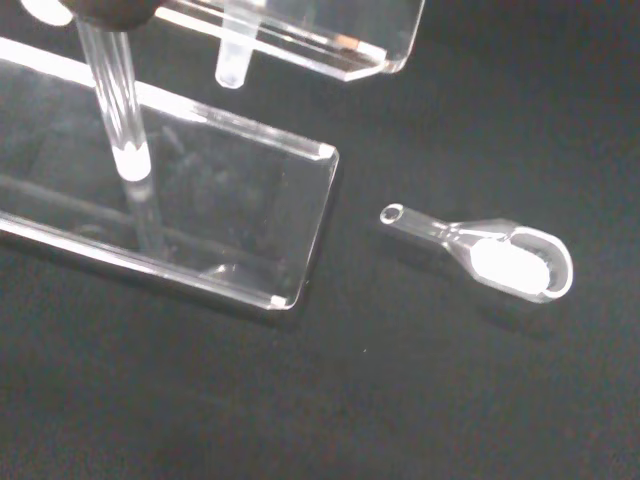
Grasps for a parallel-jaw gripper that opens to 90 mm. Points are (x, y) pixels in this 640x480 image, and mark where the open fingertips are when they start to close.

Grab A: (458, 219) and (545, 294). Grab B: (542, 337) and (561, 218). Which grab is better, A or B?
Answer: B

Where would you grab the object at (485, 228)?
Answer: [[487, 206], [517, 310]]

